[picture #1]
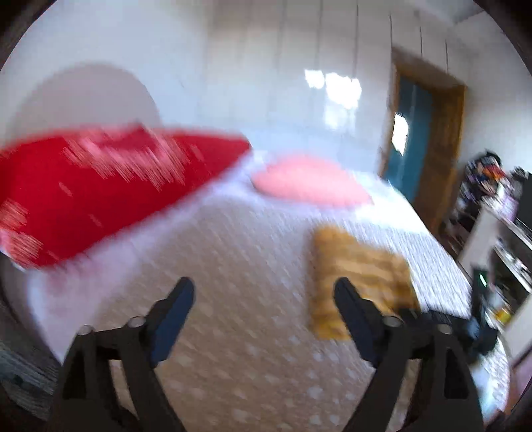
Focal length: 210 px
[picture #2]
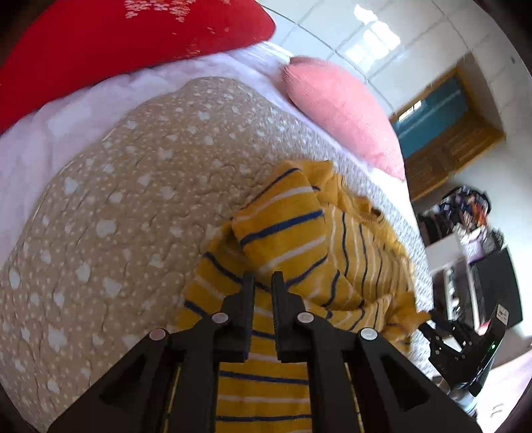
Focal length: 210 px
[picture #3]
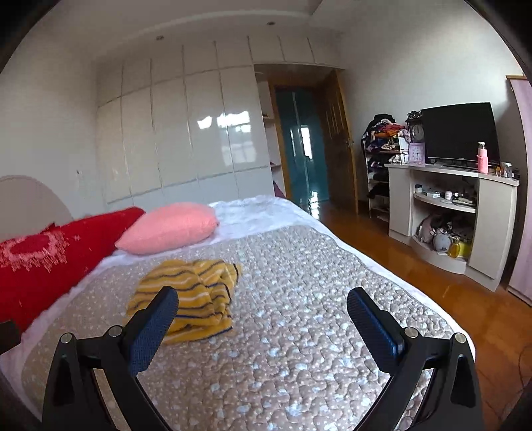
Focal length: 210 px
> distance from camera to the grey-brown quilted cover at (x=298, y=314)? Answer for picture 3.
around 13.1 inches
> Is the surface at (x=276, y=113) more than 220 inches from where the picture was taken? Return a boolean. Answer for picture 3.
false
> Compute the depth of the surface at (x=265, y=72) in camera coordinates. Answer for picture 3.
around 89.4 inches
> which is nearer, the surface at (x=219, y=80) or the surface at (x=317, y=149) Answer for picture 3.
the surface at (x=219, y=80)
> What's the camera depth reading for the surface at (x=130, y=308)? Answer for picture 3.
around 12.5 inches
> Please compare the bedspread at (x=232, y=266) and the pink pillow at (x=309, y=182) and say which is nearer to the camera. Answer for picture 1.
the bedspread
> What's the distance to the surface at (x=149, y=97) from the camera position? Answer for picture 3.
around 73.9 inches
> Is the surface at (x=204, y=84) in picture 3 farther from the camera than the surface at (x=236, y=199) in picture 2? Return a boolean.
true
